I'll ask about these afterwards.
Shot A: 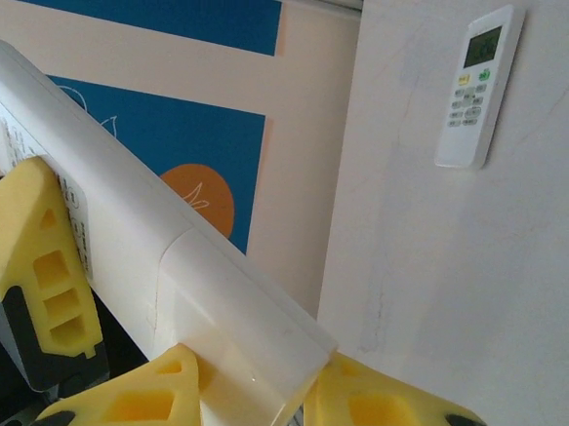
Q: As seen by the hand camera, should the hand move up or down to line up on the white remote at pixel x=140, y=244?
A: up
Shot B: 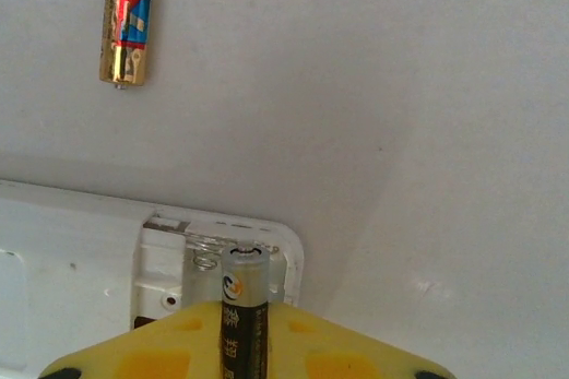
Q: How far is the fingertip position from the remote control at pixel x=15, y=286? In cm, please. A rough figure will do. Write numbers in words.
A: five centimetres
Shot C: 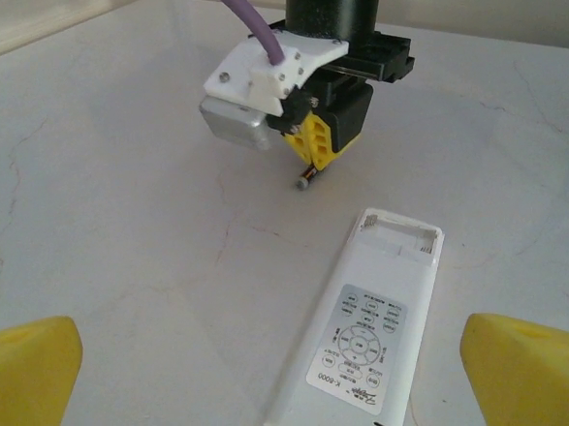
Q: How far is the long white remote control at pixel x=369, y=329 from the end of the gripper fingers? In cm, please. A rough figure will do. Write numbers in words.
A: twelve centimetres
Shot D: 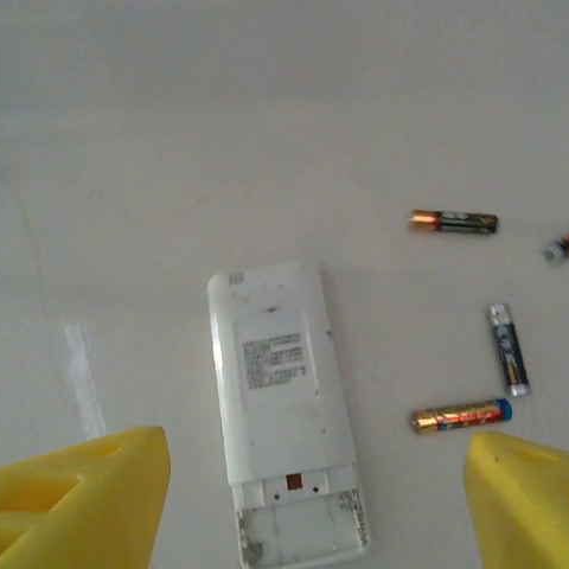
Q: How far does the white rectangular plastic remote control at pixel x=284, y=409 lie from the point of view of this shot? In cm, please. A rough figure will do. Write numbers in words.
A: nineteen centimetres
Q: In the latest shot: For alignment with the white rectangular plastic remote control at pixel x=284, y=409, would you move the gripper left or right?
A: left
